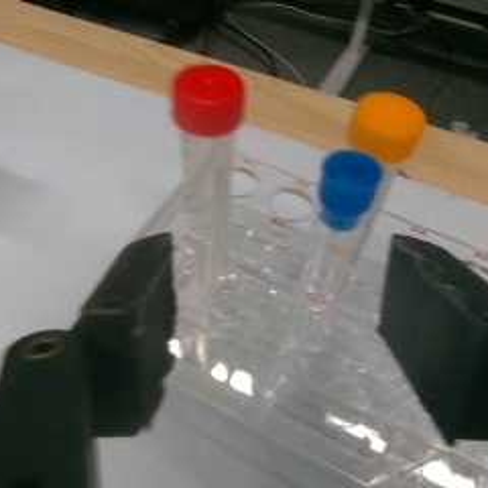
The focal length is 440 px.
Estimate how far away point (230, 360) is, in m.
0.202
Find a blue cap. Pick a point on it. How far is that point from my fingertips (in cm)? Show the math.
Where the fingertips would meet: pixel (270, 269), depth ≈ 11.2 cm
Blue cap: pixel (350, 177), depth ≈ 11.8 cm
Ahead = object depth − fingertip depth = 11.8 − 11.2 = 0.6 cm
Right of the fingertips ≈ 2.2 cm
Down from the fingertips ≈ -2.4 cm
Distance = √(ahead² + right² + down²) = √(0.6² + 2.2² + (-2.4)²) = 3.3 cm
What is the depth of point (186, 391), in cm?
19.5
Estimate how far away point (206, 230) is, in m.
0.157
